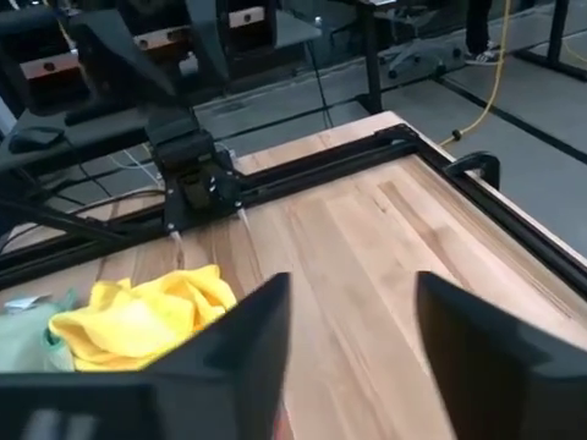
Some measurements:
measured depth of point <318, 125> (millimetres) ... 2994
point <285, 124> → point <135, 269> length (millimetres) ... 2689
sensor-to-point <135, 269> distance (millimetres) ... 592
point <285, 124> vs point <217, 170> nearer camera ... point <217, 170>
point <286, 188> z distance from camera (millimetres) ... 663
